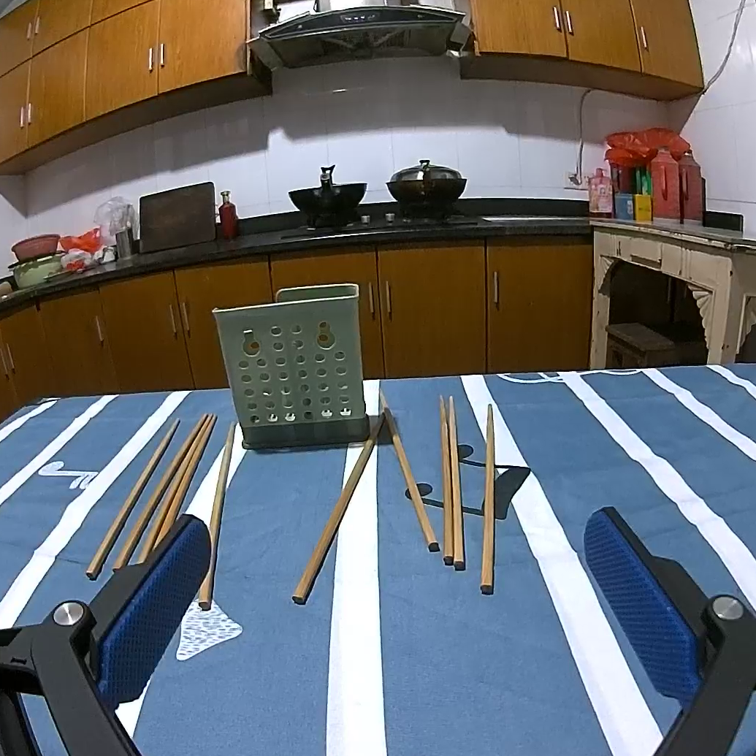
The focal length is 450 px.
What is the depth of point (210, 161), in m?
1.824
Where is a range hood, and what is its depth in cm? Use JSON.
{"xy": [361, 18], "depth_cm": 125.4}
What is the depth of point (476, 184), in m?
1.907
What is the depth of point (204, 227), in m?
1.887
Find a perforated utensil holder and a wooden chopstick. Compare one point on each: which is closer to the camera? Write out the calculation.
Perforated utensil holder: at (291, 355), depth: about 39.4 cm
Wooden chopstick: at (134, 497), depth: about 34.2 cm
Compare the depths: 34.2 < 39.4
Closer to the camera: wooden chopstick
